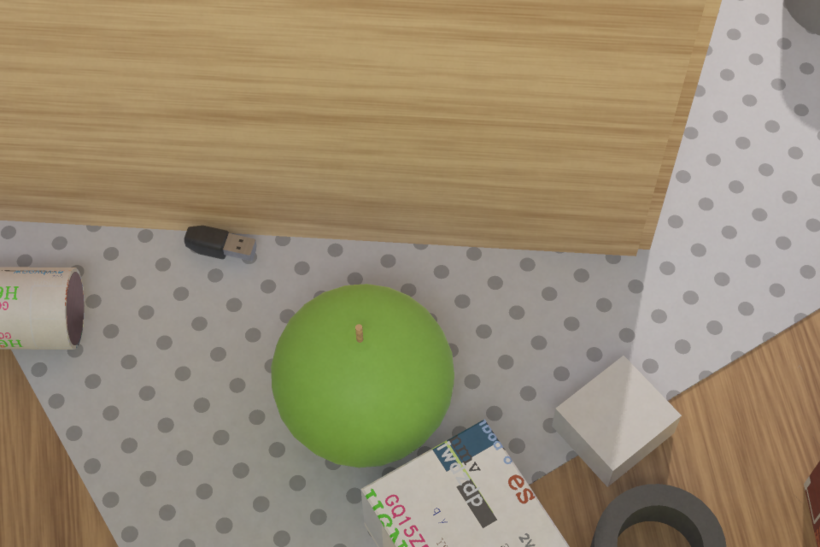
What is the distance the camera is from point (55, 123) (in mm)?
563

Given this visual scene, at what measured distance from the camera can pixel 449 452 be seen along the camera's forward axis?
0.538 metres

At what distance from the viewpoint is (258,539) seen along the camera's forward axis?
1.865 ft

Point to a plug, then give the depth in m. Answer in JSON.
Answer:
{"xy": [219, 243], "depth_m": 0.616}

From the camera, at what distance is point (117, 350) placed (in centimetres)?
60.6

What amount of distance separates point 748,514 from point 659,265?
0.112 m

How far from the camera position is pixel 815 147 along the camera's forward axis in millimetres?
649

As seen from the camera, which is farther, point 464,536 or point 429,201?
point 429,201

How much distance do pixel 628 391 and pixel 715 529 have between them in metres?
0.062

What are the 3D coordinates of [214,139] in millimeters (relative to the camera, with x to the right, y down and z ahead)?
(-74, -51, 565)

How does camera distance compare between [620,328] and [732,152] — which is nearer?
[620,328]

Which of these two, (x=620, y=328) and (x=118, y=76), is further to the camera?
(x=620, y=328)

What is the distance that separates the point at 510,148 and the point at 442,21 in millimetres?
80

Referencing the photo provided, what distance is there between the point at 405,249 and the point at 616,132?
12.2cm

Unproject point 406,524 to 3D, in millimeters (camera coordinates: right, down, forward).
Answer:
(-1, 89, 526)

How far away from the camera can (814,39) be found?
2.217 ft

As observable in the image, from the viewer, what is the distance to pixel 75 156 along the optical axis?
58.4cm

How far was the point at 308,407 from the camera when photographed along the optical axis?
0.538 m
